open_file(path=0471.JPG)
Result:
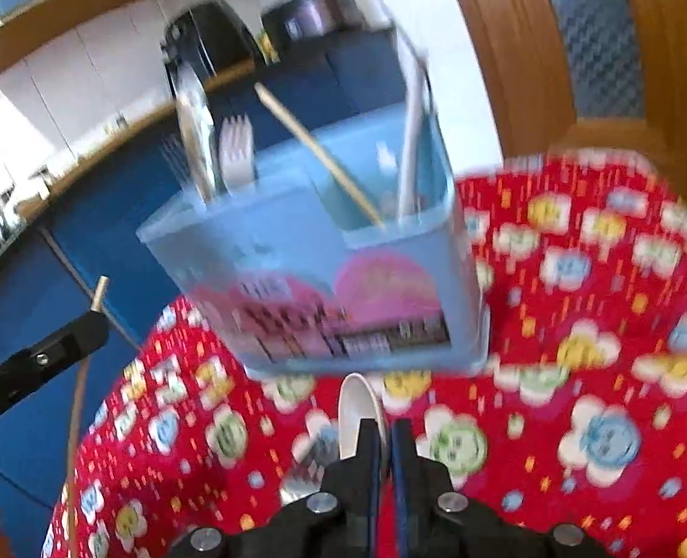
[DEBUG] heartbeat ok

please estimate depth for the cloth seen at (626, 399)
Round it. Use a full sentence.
From the look of it, the cloth seen at (626, 399) is 5 inches from the camera.
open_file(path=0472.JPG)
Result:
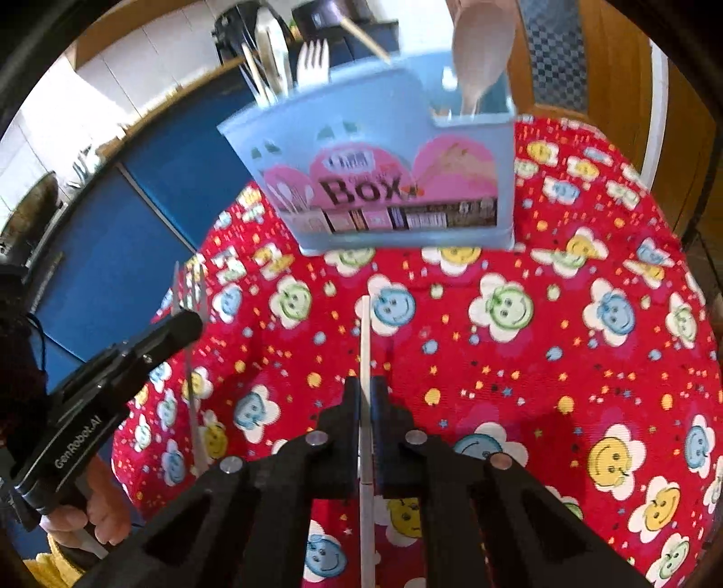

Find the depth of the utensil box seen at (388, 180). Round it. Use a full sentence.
From where the picture was taken, the utensil box seen at (388, 180) is about 6 inches away.
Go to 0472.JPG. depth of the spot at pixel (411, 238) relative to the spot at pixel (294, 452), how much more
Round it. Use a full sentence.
Seen from the camera, the spot at pixel (411, 238) lies further off than the spot at pixel (294, 452) by about 5 inches.
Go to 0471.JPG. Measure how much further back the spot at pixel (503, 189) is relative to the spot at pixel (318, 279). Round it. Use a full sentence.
How much farther the spot at pixel (503, 189) is than the spot at pixel (318, 279) from the camera: 6 inches.
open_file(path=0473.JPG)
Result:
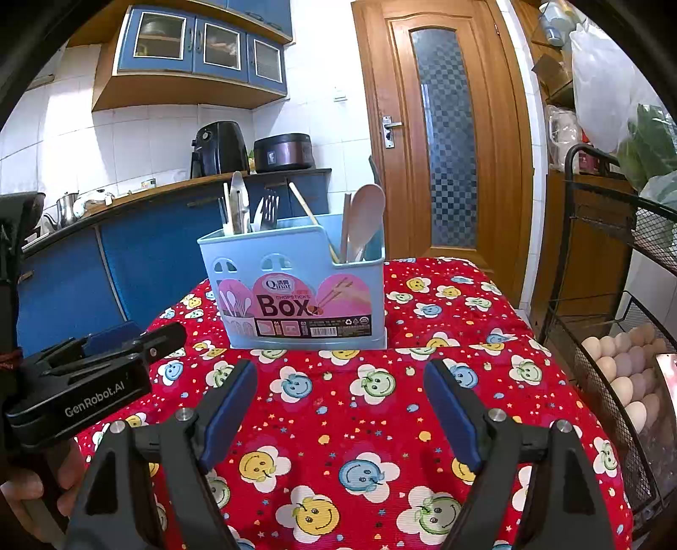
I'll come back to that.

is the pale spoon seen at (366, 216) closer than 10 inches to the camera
Yes.
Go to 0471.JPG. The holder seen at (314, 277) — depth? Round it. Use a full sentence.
From the look of it, the holder seen at (314, 277) is 7 inches from the camera.
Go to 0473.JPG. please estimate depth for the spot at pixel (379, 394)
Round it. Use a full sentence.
The camera sees the spot at pixel (379, 394) at a depth of 8 inches.
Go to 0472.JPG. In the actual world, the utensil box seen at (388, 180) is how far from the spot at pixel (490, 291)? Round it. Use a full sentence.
As the crow flies, the utensil box seen at (388, 180) to the spot at pixel (490, 291) is 4 inches.
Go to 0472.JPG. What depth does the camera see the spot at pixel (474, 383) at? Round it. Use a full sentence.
The camera depth at the spot at pixel (474, 383) is 5 inches.
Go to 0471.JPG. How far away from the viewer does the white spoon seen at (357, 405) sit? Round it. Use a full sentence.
The range from the camera to the white spoon seen at (357, 405) is 6 inches.
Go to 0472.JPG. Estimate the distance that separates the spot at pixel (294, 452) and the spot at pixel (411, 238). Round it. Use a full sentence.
The actual distance between the spot at pixel (294, 452) and the spot at pixel (411, 238) is close to 6 inches.
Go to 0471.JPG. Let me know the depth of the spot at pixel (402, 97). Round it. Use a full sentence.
The distance between the camera and the spot at pixel (402, 97) comes out to 50 inches.
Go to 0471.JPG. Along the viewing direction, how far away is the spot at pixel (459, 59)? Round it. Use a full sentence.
The distance from the camera to the spot at pixel (459, 59) is 44 inches.
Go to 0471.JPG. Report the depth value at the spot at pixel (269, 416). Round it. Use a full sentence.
The spot at pixel (269, 416) appears at a camera distance of 9 inches.
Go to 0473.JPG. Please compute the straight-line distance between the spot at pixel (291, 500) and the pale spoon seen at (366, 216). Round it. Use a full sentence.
A straight line from the spot at pixel (291, 500) to the pale spoon seen at (366, 216) would be 9 inches long.
